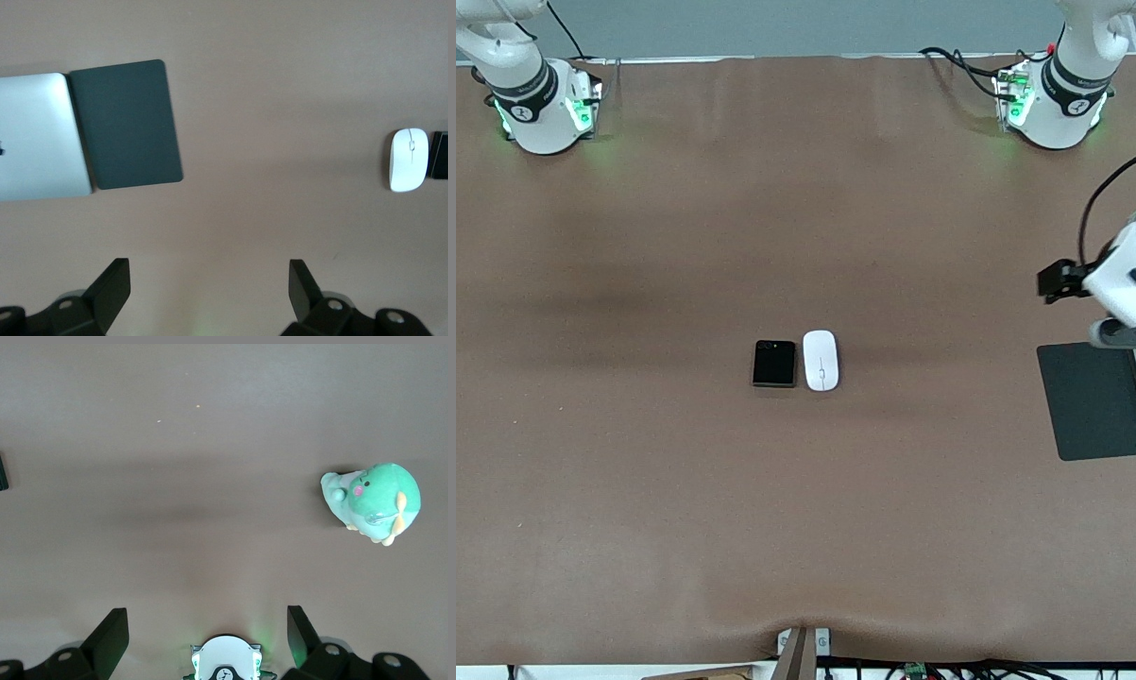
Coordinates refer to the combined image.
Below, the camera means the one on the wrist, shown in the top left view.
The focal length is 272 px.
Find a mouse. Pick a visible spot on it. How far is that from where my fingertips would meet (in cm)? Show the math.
Where the fingertips would meet: pixel (208, 273), depth ≈ 16.4 cm
Mouse: pixel (409, 158), depth ≈ 45.2 cm
Ahead = object depth - fingertip depth = 45.2 - 16.4 = 28.8 cm
Right of the fingertips ≈ 31.9 cm
Down from the fingertips ≈ -8.3 cm
Distance = √(ahead² + right² + down²) = √(28.8² + 31.9² + (-8.3)²) = 43.8 cm
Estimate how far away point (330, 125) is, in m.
0.462
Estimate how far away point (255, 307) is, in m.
0.571
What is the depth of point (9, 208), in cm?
51.0
